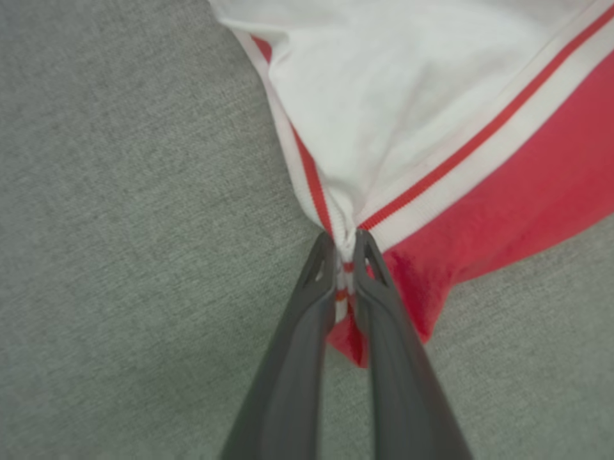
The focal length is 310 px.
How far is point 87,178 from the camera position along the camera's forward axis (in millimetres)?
111

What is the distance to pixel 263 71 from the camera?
0.344 ft

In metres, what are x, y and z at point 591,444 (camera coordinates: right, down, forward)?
(0.124, 0.095, 0.122)

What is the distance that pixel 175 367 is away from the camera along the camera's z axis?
0.379 feet

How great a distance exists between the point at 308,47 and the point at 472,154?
0.226 feet

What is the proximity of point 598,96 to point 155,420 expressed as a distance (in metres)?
0.205

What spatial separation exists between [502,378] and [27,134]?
19.5 centimetres

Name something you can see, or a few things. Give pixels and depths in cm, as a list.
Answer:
- garment (499,159): 10.7 cm

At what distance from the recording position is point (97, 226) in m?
0.112

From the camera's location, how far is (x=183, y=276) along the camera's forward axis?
112 mm

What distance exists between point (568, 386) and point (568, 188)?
8.1cm

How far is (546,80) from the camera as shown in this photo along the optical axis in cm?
10.3

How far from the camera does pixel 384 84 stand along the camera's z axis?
101 mm

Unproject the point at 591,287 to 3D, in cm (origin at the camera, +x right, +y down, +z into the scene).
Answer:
(11.0, 2.3, 11.0)

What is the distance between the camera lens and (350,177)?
0.340ft
